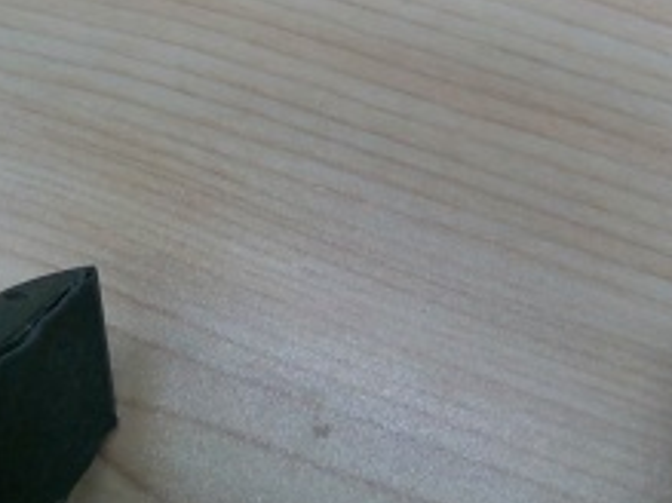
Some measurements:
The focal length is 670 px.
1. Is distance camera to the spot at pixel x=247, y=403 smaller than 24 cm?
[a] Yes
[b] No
a
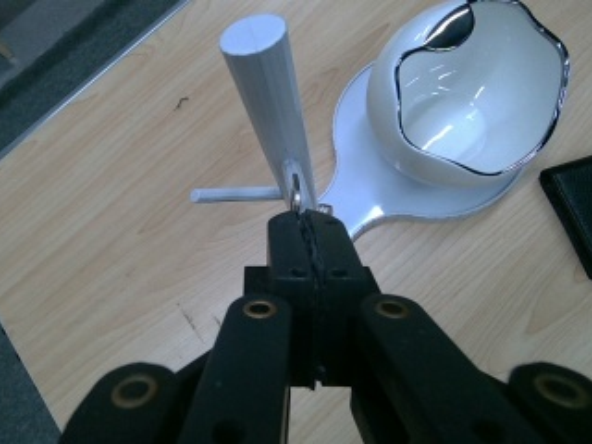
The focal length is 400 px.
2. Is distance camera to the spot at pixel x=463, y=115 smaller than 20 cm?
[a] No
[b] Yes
a
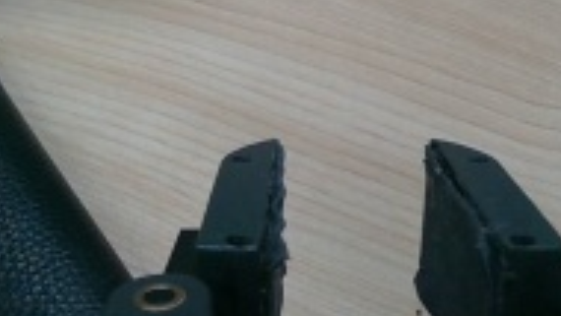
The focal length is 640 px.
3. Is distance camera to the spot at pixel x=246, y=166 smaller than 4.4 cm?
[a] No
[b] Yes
a
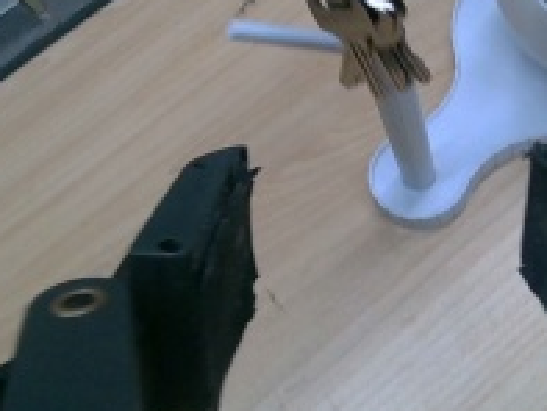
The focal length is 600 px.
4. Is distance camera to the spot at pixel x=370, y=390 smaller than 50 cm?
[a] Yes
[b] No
a
